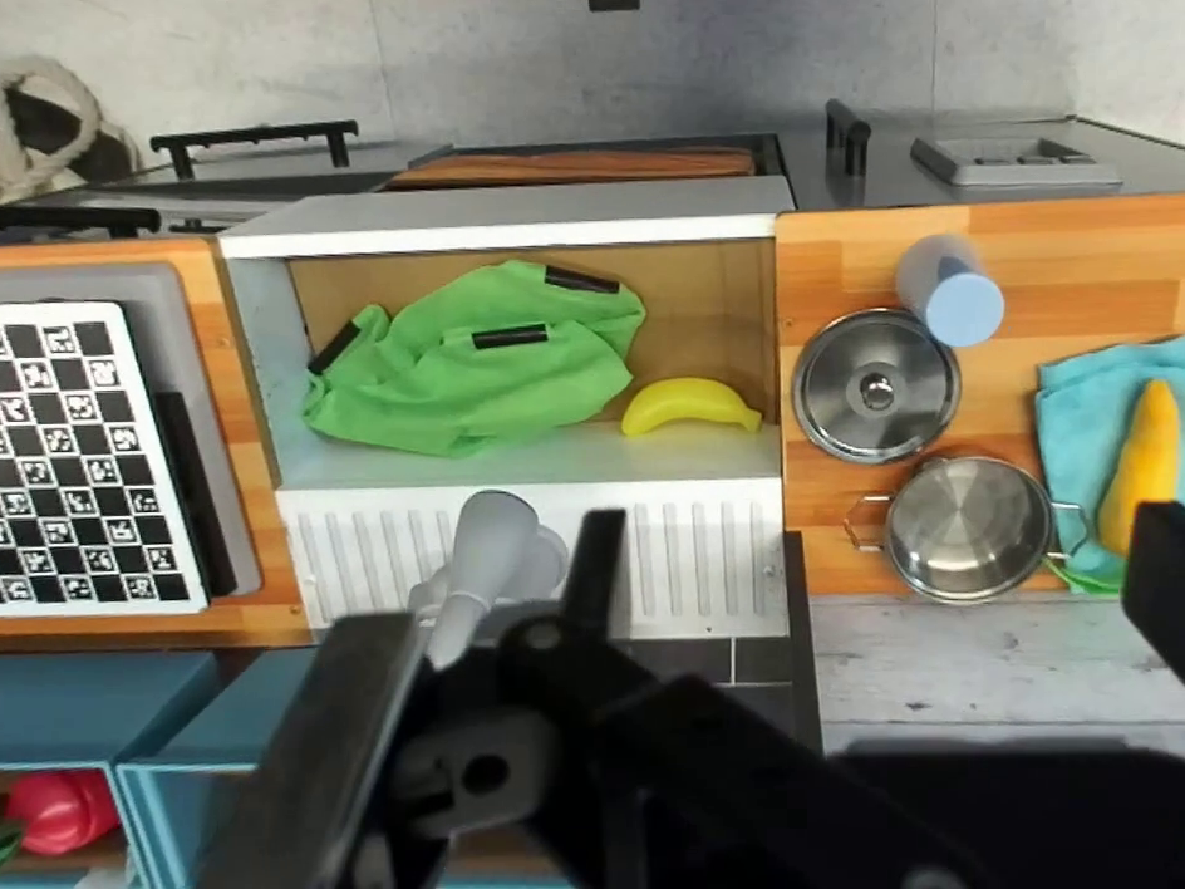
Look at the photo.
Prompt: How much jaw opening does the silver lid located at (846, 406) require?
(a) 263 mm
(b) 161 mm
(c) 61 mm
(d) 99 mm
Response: d

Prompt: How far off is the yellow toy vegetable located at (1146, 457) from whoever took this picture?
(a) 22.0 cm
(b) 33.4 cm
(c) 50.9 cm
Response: c

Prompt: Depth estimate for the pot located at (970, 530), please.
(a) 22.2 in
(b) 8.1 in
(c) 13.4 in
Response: a

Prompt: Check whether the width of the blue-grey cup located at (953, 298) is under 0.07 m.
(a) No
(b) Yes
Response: b

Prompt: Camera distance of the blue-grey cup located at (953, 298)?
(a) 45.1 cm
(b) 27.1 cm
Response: a

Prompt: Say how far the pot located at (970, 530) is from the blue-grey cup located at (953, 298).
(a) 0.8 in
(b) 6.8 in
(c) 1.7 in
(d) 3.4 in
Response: b

